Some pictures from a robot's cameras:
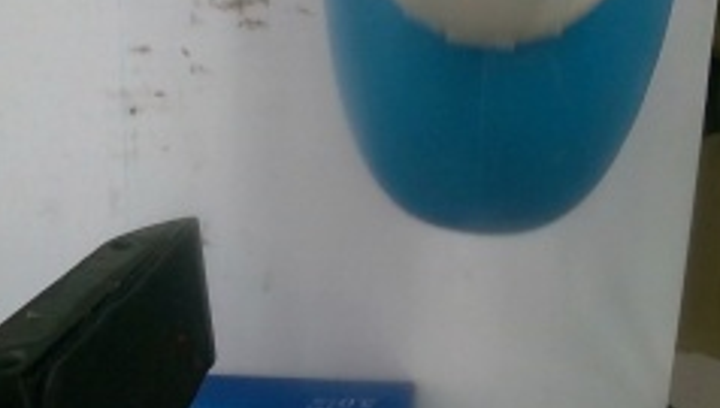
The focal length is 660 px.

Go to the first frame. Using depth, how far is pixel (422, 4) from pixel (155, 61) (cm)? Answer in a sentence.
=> From pixel (422, 4) to pixel (155, 61) it is 30.5 centimeters.
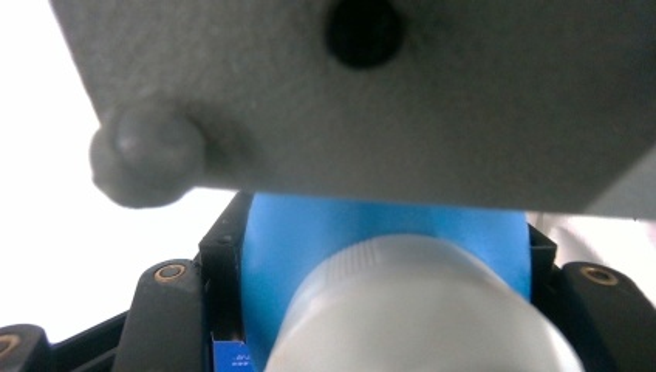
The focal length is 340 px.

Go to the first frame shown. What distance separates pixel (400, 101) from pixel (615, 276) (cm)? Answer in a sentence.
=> The distance separating pixel (400, 101) and pixel (615, 276) is roughly 28.7 centimeters.
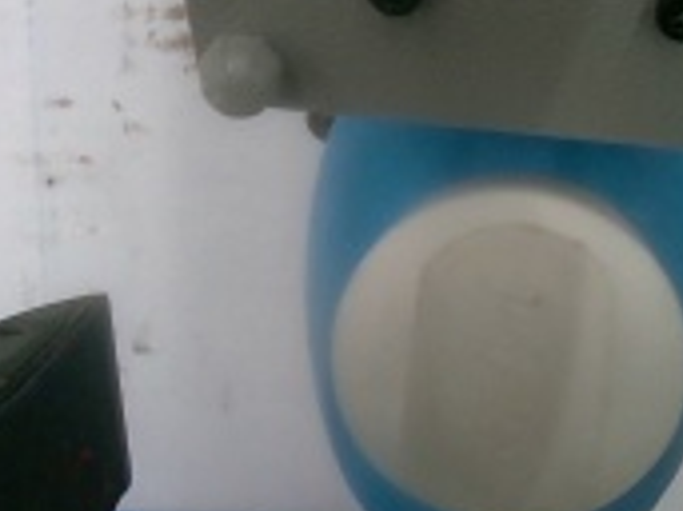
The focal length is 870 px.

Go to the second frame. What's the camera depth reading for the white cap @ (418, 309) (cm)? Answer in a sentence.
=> The white cap @ (418, 309) appears at a camera distance of 5.4 centimeters.
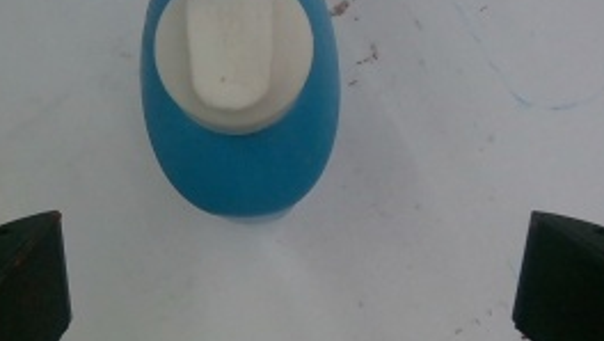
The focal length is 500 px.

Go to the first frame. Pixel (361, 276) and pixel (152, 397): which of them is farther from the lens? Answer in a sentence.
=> In terms of distance to the camera, between pixel (361, 276) and pixel (152, 397) the larger belongs to pixel (361, 276).
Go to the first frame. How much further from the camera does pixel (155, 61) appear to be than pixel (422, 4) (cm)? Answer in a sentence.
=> Subtracting the depth of pixel (422, 4) from that of pixel (155, 61) gives 28.0 centimeters.
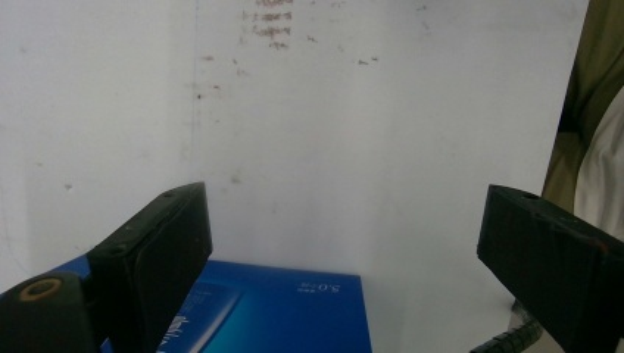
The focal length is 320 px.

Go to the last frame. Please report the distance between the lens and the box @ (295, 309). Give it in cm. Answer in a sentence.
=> The box @ (295, 309) sits 23.0 centimeters from the camera.
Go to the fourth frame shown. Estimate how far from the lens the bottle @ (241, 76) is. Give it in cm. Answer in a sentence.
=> The z-distance from the camera to the bottle @ (241, 76) is 9.3 centimeters.
